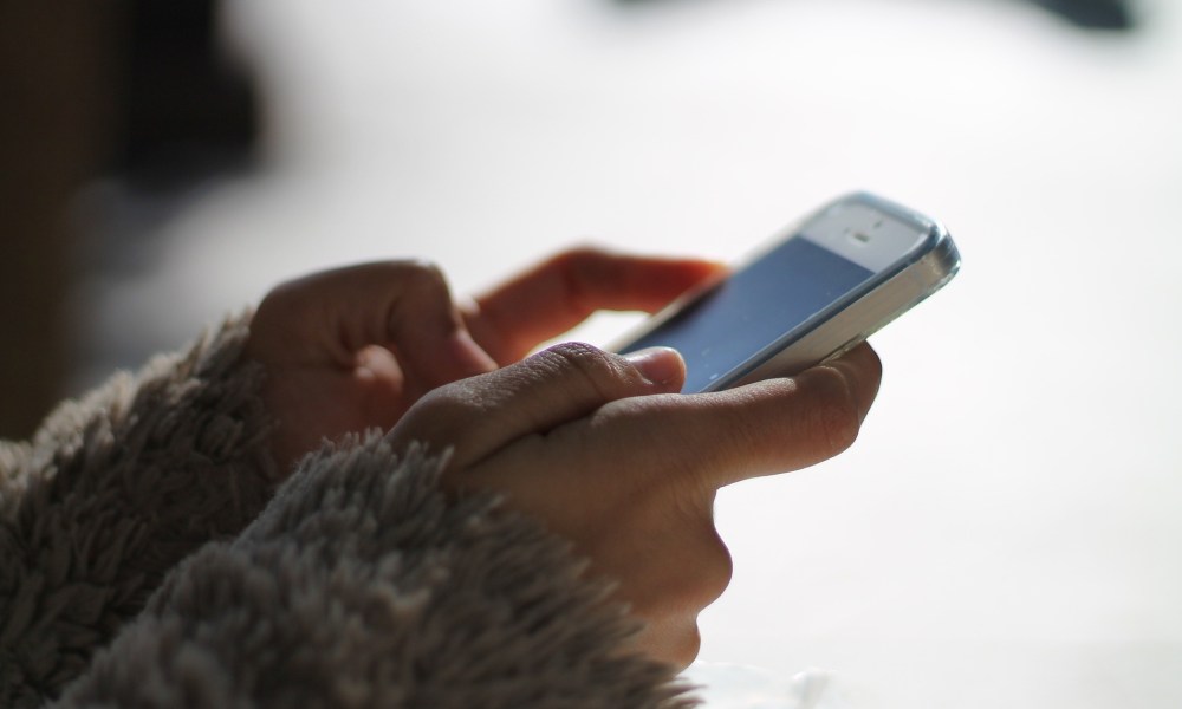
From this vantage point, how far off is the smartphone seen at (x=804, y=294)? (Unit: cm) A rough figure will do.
It's roughly 45 centimetres from the lens.
